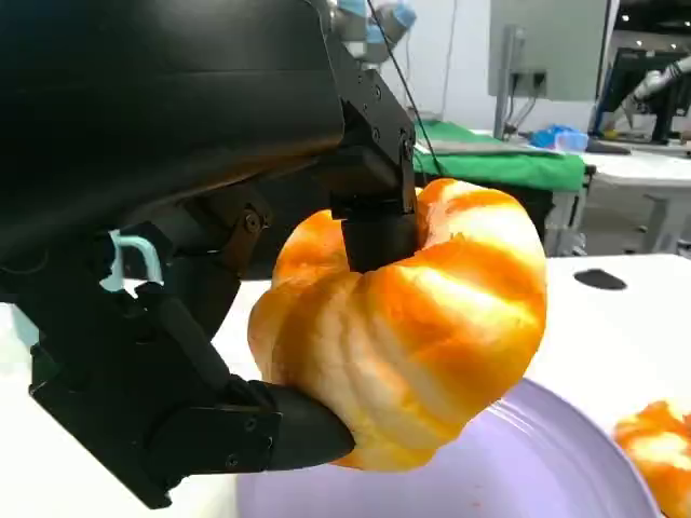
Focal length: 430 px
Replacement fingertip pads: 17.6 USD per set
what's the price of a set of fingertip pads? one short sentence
A set of fingertip pads costs 17.6 USD.
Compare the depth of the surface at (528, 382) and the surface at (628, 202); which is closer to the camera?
surface at (528, 382)
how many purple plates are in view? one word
One
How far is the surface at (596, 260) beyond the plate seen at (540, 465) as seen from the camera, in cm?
35.3
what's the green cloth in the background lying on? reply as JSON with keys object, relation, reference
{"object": "green cloth", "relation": "on", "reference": "table"}
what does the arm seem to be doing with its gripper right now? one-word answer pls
Grasping
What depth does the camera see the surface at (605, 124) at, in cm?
226.8
